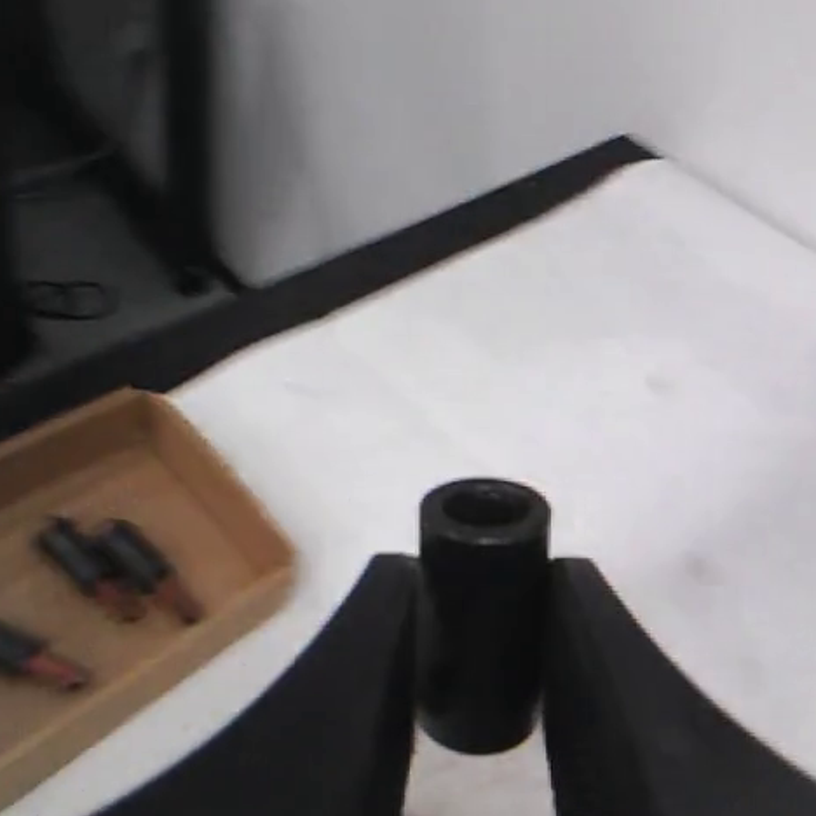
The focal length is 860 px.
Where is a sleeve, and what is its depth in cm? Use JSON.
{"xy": [485, 611], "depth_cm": 10.8}
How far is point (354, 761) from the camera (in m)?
0.070
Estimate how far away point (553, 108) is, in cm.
77.8
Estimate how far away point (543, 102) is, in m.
0.784
